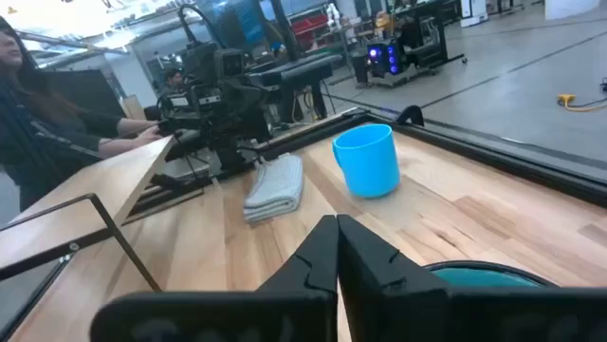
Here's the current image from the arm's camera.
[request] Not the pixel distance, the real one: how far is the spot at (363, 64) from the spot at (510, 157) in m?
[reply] around 5.07 metres
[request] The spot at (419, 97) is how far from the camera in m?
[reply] around 3.80 metres
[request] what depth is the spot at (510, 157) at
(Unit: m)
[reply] around 0.43 metres
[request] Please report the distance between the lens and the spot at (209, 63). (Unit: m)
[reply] around 0.61 metres
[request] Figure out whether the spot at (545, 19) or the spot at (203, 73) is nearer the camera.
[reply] the spot at (203, 73)
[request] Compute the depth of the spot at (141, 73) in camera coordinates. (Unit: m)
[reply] around 4.65 metres
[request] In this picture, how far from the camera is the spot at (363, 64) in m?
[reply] around 5.13 metres
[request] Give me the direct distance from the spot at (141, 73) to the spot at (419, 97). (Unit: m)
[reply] around 4.03 metres
